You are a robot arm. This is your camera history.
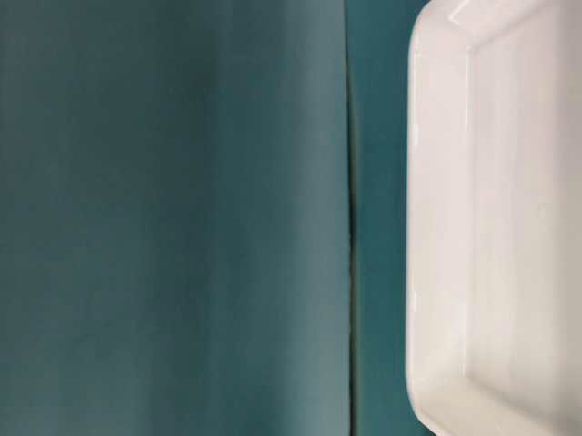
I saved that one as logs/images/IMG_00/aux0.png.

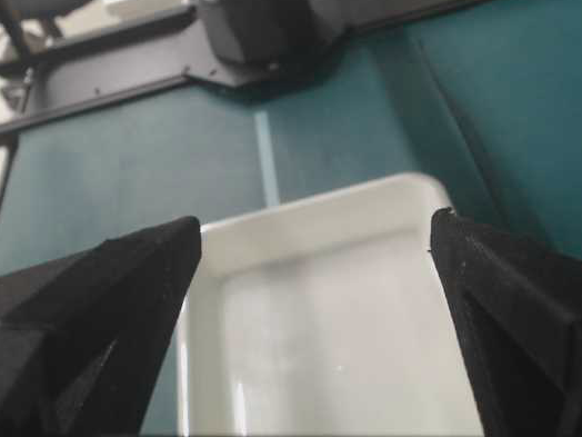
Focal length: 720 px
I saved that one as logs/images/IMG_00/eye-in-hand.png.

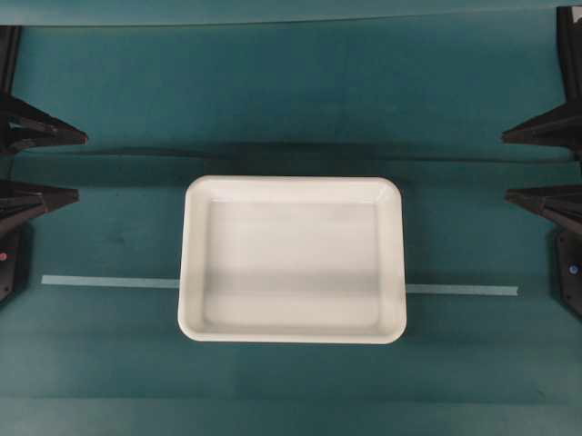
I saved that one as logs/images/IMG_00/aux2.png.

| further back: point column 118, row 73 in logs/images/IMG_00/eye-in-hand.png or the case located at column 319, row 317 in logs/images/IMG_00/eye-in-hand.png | Point column 118, row 73 in logs/images/IMG_00/eye-in-hand.png |
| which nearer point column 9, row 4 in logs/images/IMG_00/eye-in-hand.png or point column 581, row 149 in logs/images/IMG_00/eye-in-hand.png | Point column 581, row 149 in logs/images/IMG_00/eye-in-hand.png |
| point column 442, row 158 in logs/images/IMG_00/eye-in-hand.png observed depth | 675mm |
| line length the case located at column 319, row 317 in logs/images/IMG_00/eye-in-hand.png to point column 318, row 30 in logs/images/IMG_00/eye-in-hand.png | 422mm |
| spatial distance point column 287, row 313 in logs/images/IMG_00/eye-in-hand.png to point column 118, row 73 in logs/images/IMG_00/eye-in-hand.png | 512mm |
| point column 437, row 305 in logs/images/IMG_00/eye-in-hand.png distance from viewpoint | 555mm |
